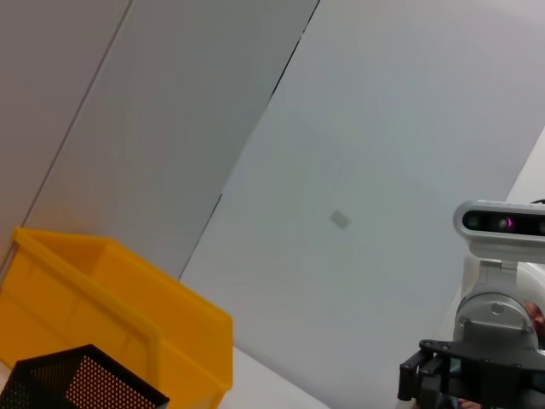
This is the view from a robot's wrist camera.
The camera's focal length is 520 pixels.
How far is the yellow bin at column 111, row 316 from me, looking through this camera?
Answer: 44.0 cm.
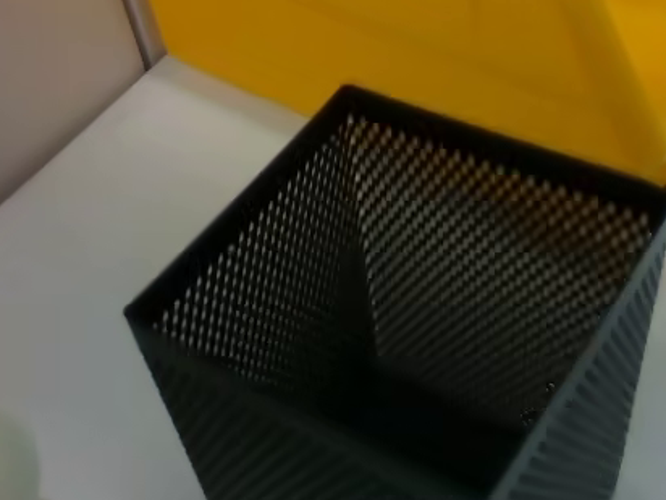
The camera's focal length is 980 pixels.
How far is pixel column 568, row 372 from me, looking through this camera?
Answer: 15.3 cm.
